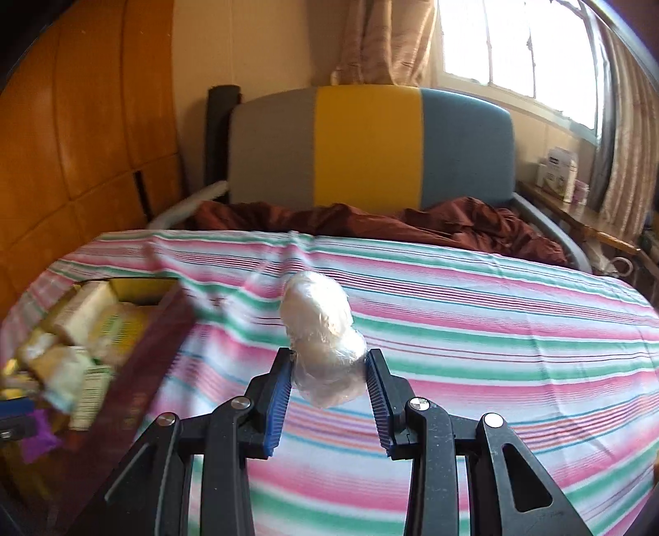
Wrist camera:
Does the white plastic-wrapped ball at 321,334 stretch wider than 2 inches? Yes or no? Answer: No
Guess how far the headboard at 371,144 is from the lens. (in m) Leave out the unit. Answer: 0.750
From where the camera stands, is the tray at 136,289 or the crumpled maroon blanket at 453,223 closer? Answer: tray
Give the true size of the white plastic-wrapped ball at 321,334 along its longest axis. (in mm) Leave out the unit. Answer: 69
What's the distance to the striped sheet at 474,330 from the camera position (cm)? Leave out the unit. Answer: 23.1
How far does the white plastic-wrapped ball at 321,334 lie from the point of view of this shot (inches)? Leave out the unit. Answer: 4.3
